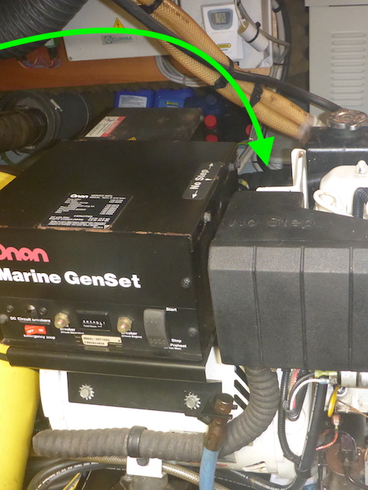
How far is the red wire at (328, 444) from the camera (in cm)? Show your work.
Opposite edges: (316, 451), (338, 430)
Real size ≈ 4.0 cm
Size in the image = √((338 - 316)² + (451 - 430)²) = 30 px
Focal length ≈ 530 px
Distance = focal length · real size / size in the image = 530 · 4.0 / 30 = 70.7 cm
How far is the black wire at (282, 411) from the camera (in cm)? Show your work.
Opposite edges: (282, 369), (292, 462)
Real size ≈ 12.4 cm
Size in the image = √((292 - 282)² + (462 - 369)²) = 94 px
Distance = focal length · real size / size in the image = 530 · 12.4 / 94 = 69.9 cm
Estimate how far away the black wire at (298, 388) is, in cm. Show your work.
Opposite edges: (309, 373), (286, 410)
Real size ≈ 5.5 cm
Size in the image = √((309 - 286)² + (410 - 373)²) = 44 px
Distance = focal length · real size / size in the image = 530 · 5.5 / 44 = 66.2 cm
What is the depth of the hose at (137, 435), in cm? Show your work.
Opposite edges: (34, 452), (276, 377)
Real size ≈ 33.8 cm
Size in the image = √((276 - 34)² + (452 - 377)²) = 253 px
Distance = focal length · real size / size in the image = 530 · 33.8 / 253 = 70.8 cm
